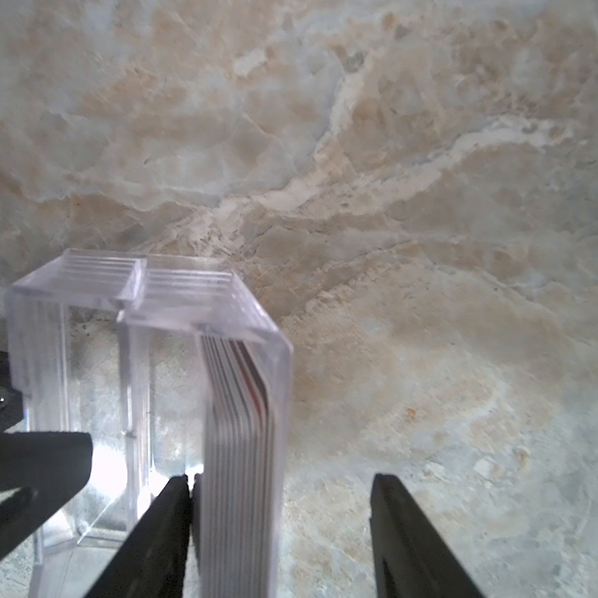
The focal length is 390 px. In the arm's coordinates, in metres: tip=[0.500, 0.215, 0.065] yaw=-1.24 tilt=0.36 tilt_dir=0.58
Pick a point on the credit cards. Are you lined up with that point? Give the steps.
Credit cards: pixel (236, 443)
Where the gripper would land: (275, 502)
Gap right in the image ≈ -0.005 m
Gap up in the image ≈ 0.027 m
Image right, in the arm's axes = (cos(yaw), sin(yaw)) = (cos(-1.24), sin(-1.24)) = (0.325, -0.946)
Image up, in the arm's axes = (-sin(yaw), cos(yaw)) = (0.946, 0.325)
Move = gap right × image right + gap up × image up = -0.005 × (0.325, -0.946) + 0.027 × (0.946, 0.325) = (0.024, 0.014) m
Goal = tip + move = (0.500, 0.215) + (0.024, 0.014) = (0.524, 0.229) m
Distance to move = √(0.024² + 0.014²) = 0.028 m
Lined up (within 0.02 m)? 0.028 ≥ 0.02, so no
